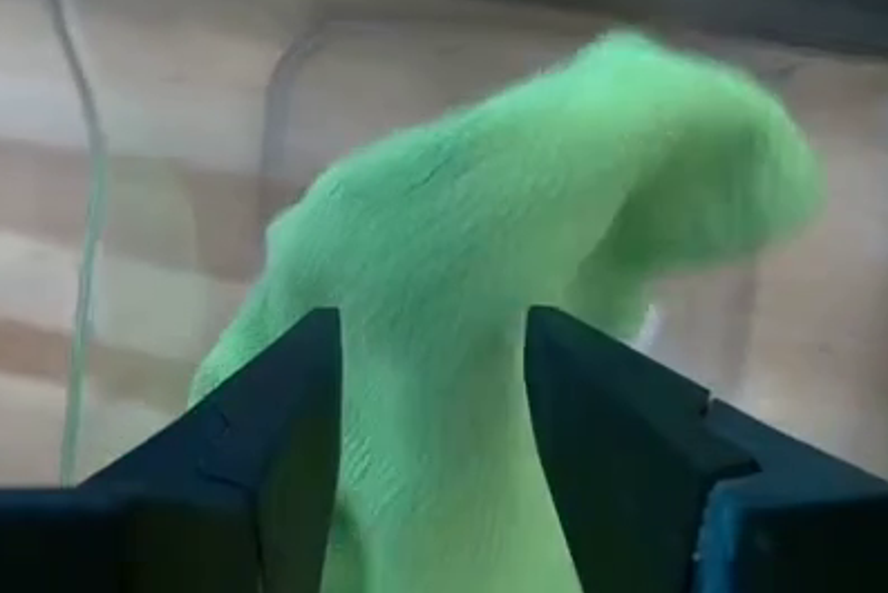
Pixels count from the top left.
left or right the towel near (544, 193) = right
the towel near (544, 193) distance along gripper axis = 0.02 m
